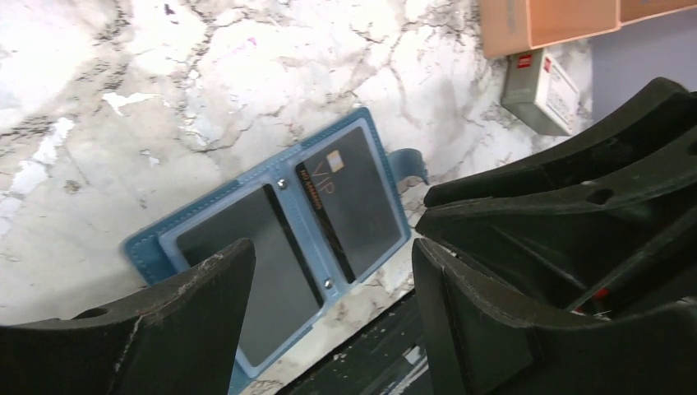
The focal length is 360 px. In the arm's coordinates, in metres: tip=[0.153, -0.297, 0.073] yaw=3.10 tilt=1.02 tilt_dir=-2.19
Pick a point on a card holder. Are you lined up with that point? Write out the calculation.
Card holder: at (313, 205)
Going straight down, the gripper lands at: (271, 231)
Error right in the picture ≈ 0.027 m
Error up in the picture ≈ 0.012 m
Picture right, in the arm's axes = (cos(yaw), sin(yaw)) = (cos(3.10), sin(3.10)) = (-0.999, 0.042)
Picture up, in the arm's axes = (-sin(yaw), cos(yaw)) = (-0.042, -0.999)
Move = error right × picture right + error up × picture up = 0.027 × (-0.999, 0.042) + 0.012 × (-0.042, -0.999) = (-0.027, -0.011) m
Goal = tip + move = (0.153, -0.297) + (-0.027, -0.011) = (0.126, -0.308) m
Length of the move = √((-0.027)² + (-0.011)²) = 0.029 m
Lined up (within 0.02 m)? 0.029 ≥ 0.02, so no
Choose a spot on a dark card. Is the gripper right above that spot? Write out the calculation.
Dark card: at (283, 302)
Going straight down, the gripper lands at: (271, 231)
Error right in the picture ≈ 0.008 m
Error up in the picture ≈ -0.041 m
Picture right, in the arm's axes = (cos(yaw), sin(yaw)) = (cos(3.10), sin(3.10)) = (-0.999, 0.042)
Picture up, in the arm's axes = (-sin(yaw), cos(yaw)) = (-0.042, -0.999)
Move = error right × picture right + error up × picture up = 0.008 × (-0.999, 0.042) + (-0.041) × (-0.042, -0.999) = (-0.006, 0.041) m
Goal = tip + move = (0.153, -0.297) + (-0.006, 0.041) = (0.147, -0.256) m
Length of the move = √((-0.006)² + 0.041²) = 0.041 m
Lined up (within 0.02 m)? 0.041 ≥ 0.02, so no
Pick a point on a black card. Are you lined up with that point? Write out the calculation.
Black card: at (347, 192)
Going straight down, the gripper lands at: (271, 231)
Error right in the picture ≈ 0.050 m
Error up in the picture ≈ 0.018 m
Picture right, in the arm's axes = (cos(yaw), sin(yaw)) = (cos(3.10), sin(3.10)) = (-0.999, 0.042)
Picture up, in the arm's axes = (-sin(yaw), cos(yaw)) = (-0.042, -0.999)
Move = error right × picture right + error up × picture up = 0.050 × (-0.999, 0.042) + 0.018 × (-0.042, -0.999) = (-0.051, -0.016) m
Goal = tip + move = (0.153, -0.297) + (-0.051, -0.016) = (0.102, -0.313) m
Length of the move = √((-0.051)² + (-0.016)²) = 0.053 m
Lined up (within 0.02 m)? 0.053 ≥ 0.02, so no
